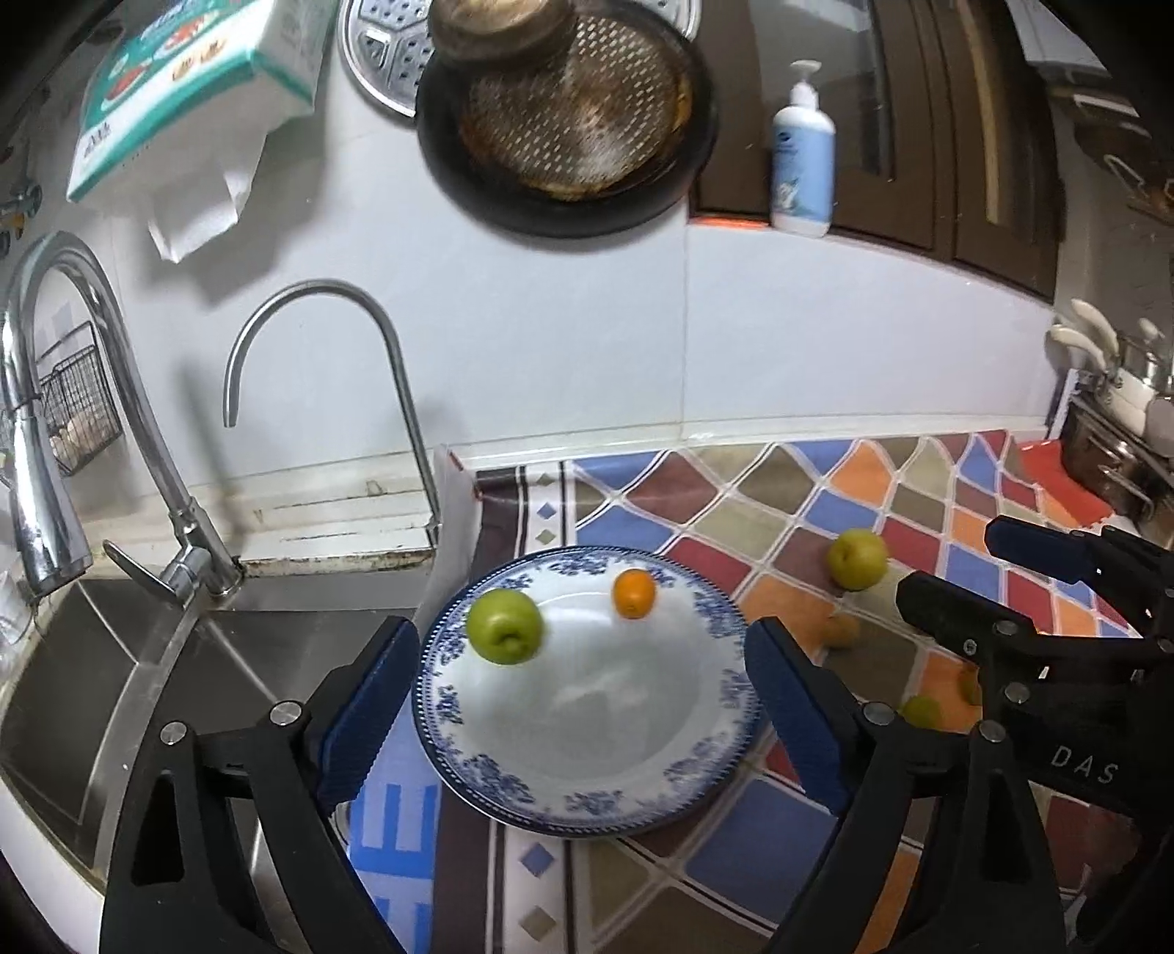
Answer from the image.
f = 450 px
Output the position of the green apple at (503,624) relative to the camera: x, y, z in inches, axes x right, y down, z forward. Answer: (-1.8, 3.0, 10.3)
Identify the soap bottle and give its position relative to the camera as x, y, z in inches, using the axes x right, y down, z forward. Answer: (7.6, -11.1, 12.4)
